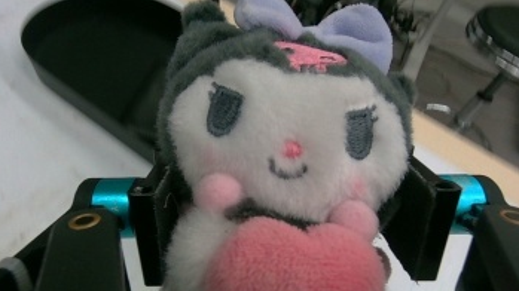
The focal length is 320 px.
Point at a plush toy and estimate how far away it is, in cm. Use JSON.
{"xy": [283, 116], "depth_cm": 7.6}
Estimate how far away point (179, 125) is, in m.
0.082
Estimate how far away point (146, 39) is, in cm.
35.4
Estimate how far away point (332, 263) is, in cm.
6.1
